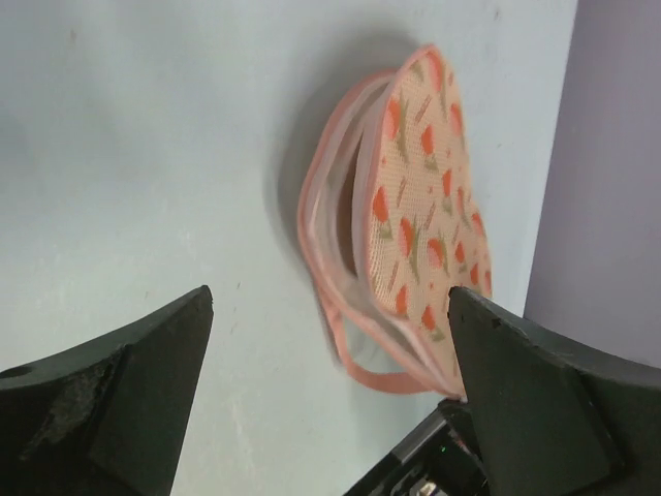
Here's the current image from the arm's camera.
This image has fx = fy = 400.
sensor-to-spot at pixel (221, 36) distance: 207 millimeters
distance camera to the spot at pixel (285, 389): 324 millimeters
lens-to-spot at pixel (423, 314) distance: 316 millimeters
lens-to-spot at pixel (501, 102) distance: 408 millimeters
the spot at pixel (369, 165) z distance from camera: 246 millimeters
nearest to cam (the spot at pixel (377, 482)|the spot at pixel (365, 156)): The spot at pixel (365, 156)
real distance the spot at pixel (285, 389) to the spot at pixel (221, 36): 254 millimeters
